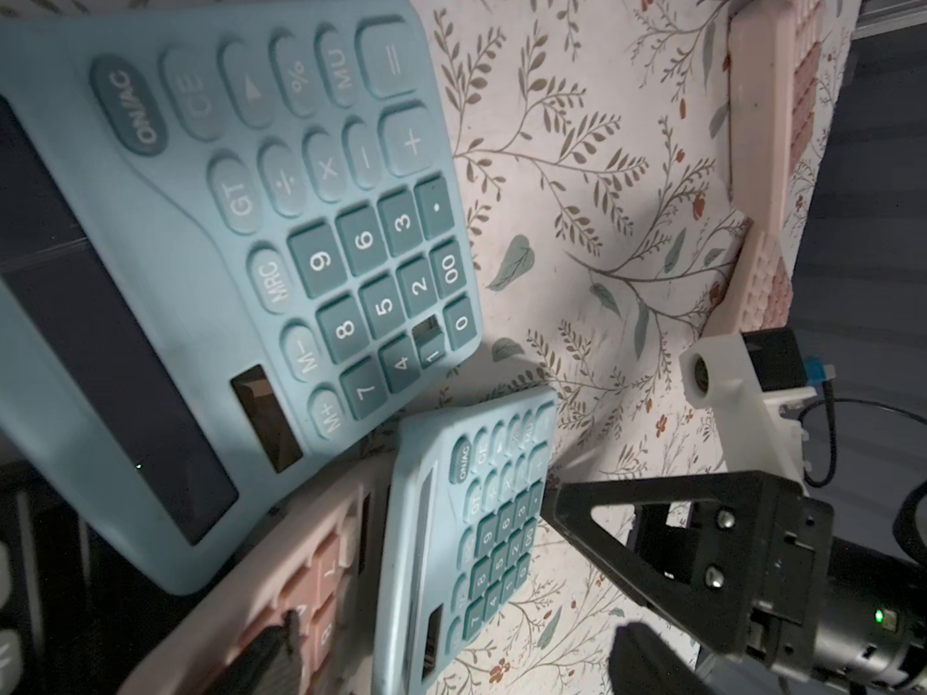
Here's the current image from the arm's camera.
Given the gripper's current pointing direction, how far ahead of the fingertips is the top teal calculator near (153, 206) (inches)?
around 1.9 in
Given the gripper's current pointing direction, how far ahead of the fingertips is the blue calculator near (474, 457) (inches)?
around 3.2 in
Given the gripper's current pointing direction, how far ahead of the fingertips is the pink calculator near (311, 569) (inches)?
around 0.8 in
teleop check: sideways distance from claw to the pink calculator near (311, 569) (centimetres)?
left: 3.5 cm
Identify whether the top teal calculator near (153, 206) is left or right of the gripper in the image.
left
